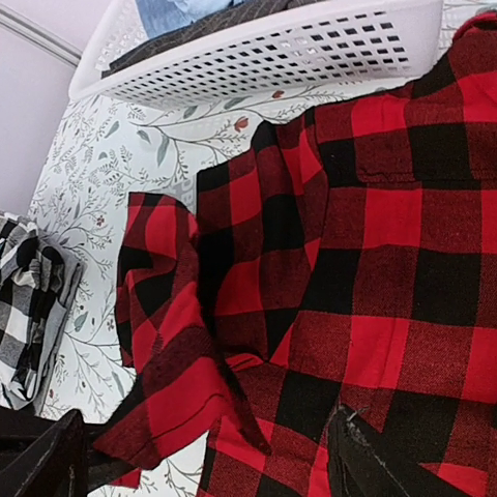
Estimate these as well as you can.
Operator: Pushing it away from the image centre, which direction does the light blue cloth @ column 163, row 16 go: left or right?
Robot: left
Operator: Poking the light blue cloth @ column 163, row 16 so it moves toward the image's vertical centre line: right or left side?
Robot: left
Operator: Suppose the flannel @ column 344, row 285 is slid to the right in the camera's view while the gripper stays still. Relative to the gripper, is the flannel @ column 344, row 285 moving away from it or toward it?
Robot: away from it
